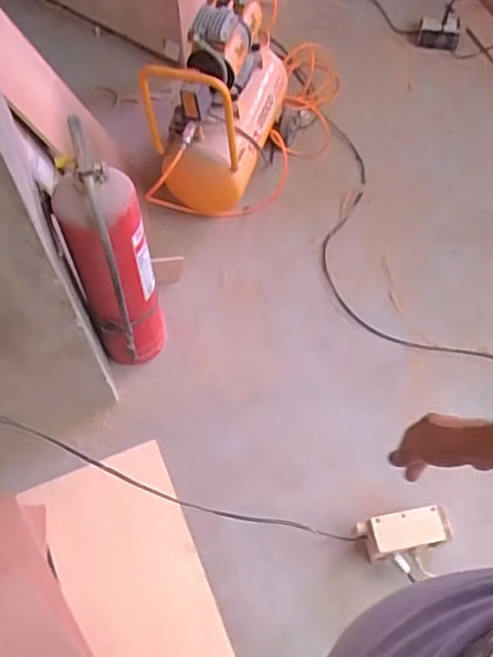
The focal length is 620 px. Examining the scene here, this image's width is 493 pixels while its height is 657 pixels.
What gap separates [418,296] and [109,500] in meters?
0.99

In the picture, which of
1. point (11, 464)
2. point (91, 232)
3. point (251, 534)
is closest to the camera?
point (91, 232)

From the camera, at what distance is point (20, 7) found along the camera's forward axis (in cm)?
249.0

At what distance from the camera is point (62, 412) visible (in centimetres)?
142.6

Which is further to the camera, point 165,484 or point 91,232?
point 165,484

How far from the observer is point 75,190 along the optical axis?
1.12 m

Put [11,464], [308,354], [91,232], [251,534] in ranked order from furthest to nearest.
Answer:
[308,354], [11,464], [251,534], [91,232]

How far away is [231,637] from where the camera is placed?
3.997 ft

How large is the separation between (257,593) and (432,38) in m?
2.10

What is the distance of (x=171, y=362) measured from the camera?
5.403 feet

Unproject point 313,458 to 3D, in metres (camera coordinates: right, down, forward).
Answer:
(0.174, 0.334, 1.578)

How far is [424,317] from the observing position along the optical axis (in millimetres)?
1706

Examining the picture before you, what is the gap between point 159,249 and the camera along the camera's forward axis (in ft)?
5.35

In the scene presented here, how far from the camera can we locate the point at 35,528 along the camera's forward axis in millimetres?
1316

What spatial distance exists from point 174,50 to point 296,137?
23.24 inches

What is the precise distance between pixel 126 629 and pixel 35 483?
1.358 ft

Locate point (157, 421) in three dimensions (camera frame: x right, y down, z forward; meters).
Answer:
(-0.223, 0.233, 1.549)

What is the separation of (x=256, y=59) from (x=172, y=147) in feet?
1.13

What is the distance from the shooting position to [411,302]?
1727 millimetres

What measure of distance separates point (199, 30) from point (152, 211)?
1.512ft

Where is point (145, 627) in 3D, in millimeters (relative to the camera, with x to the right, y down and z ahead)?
(-203, 600, 1223)

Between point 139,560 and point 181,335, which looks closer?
point 139,560

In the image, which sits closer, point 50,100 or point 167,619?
point 167,619
